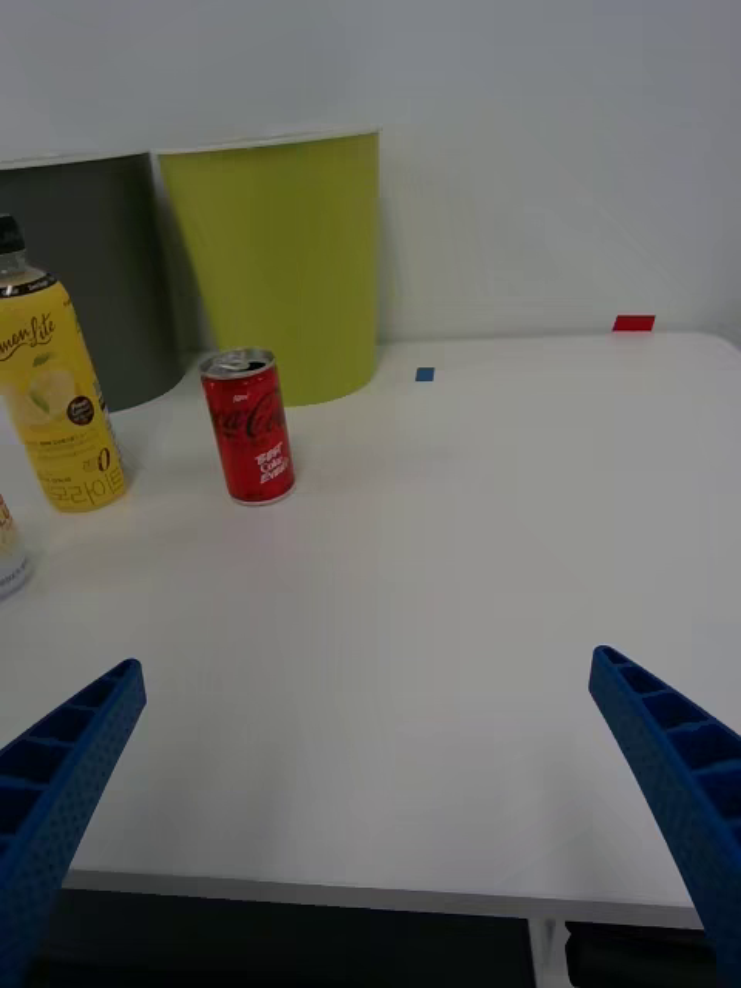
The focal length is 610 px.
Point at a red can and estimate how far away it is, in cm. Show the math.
Location: (252, 428)
Endpoints: (232, 349), (270, 502)
Size in pixels = sqrt((270 - 232)^2 + (502 - 349)^2) = 158 px
Actual size: about 11.3 cm
Distance from the camera = focal length * actual size / size in pixels = 610 * 11.3 / 158 = 43.6 cm
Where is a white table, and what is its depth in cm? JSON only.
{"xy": [465, 587], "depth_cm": 36.0}
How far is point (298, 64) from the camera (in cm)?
56.7
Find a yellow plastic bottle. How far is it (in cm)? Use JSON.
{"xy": [59, 409], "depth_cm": 41.3}
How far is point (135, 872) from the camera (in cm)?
23.7
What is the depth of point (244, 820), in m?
0.252
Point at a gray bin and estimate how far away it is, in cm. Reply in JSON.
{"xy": [79, 280], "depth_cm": 53.3}
